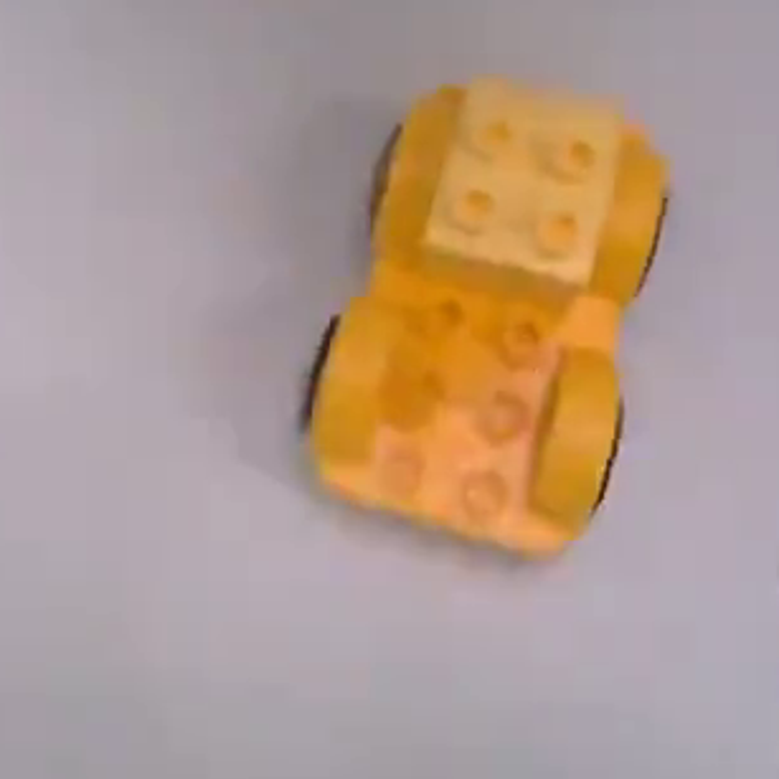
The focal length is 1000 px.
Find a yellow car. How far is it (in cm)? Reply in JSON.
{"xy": [506, 333], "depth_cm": 19.6}
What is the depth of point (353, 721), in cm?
19.4
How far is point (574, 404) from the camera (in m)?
0.18
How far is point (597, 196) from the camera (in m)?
0.19
